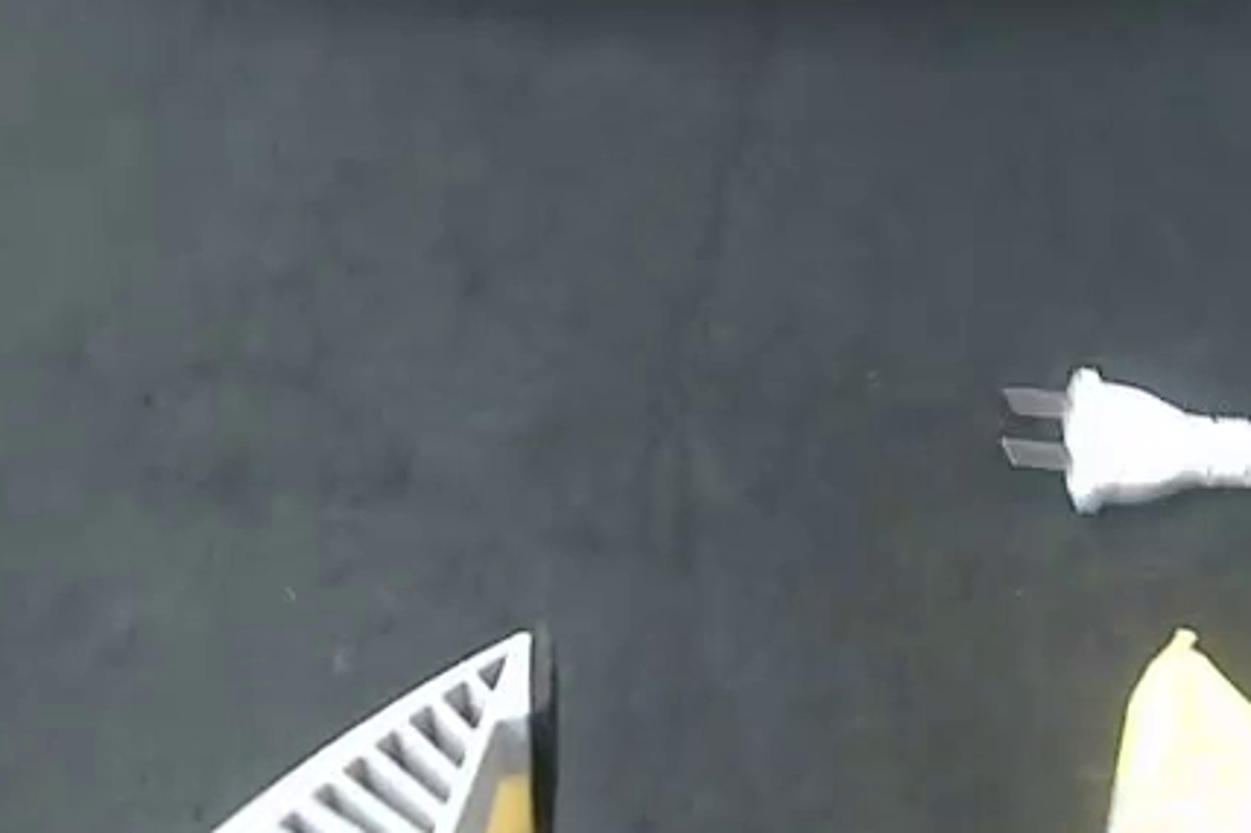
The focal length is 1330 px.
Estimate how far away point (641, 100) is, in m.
0.306
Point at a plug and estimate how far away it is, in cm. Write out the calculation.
Position in the image: (1129, 448)
Edge pixels: (1007, 453), (1247, 418)
Size in pixels = √((1247 − 1007)² + (453 − 418)²) = 243 px
Physical size ≈ 4.4 cm
Distance from the camera = focal length × physical size / size in pixels = 1330 × 4.4 / 243 = 24.1 cm
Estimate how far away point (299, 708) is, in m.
0.242
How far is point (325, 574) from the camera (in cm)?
25.4
